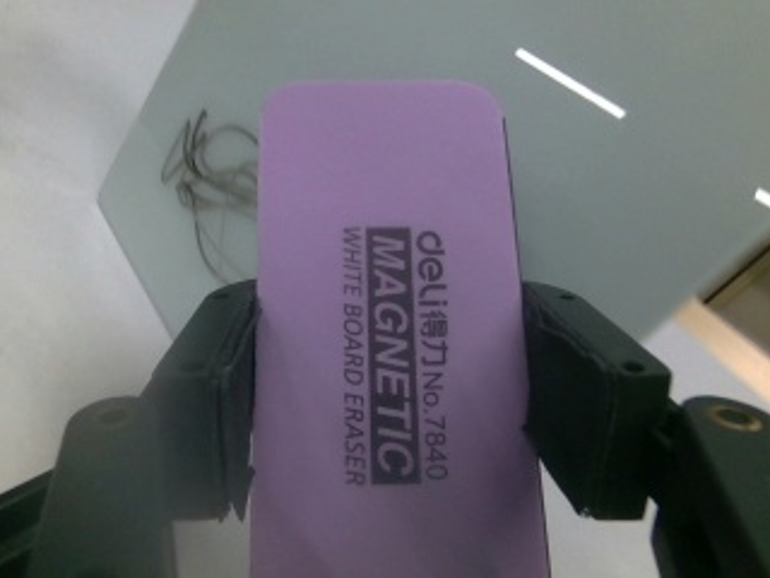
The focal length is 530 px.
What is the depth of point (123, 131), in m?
0.318
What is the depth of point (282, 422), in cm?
7.9
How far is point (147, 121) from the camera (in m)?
0.240
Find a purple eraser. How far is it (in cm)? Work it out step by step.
Position in the image: (395, 487)
Edges: (258, 329), (520, 329)
Size in the image = 520 - 258 = 262 px
True size ≈ 4.1 cm
Distance = focal length × true size / size in the image = 530 × 4.1 / 262 = 8.3 cm
